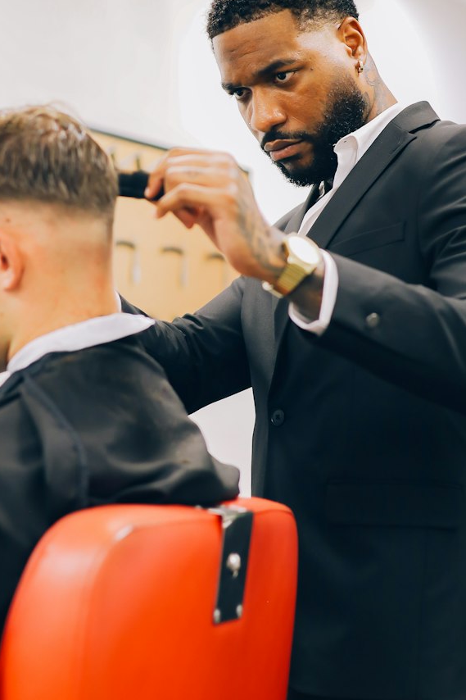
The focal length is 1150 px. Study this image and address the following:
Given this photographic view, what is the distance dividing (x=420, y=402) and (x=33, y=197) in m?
0.55

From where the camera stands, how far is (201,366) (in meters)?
1.89

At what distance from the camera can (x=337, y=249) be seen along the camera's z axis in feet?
5.25

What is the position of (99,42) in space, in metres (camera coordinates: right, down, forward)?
(-0.46, -1.06, 3.89)

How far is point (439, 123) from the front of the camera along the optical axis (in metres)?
1.63

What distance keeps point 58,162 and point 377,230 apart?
18.3 inches

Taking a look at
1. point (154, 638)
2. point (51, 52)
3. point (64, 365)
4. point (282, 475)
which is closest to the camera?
point (154, 638)

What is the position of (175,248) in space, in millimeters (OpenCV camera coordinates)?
(-210, -370, 4187)

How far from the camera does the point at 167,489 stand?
1.26 meters

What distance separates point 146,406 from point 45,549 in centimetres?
30

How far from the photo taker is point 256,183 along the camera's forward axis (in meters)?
4.69

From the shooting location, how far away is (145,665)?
1.11 meters

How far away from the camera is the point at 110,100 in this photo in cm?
394

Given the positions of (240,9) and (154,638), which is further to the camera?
(240,9)

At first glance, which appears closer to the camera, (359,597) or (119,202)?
(359,597)

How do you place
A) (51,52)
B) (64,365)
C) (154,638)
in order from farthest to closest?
(51,52) > (64,365) > (154,638)

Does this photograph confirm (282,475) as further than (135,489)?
Yes

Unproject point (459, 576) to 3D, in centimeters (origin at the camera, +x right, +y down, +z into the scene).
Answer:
(28, 28, 145)

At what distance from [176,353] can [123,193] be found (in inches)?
18.6

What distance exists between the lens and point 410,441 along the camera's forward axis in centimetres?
148

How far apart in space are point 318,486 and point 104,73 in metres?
2.69

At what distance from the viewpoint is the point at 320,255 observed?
1271 millimetres

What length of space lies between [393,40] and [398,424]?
418cm
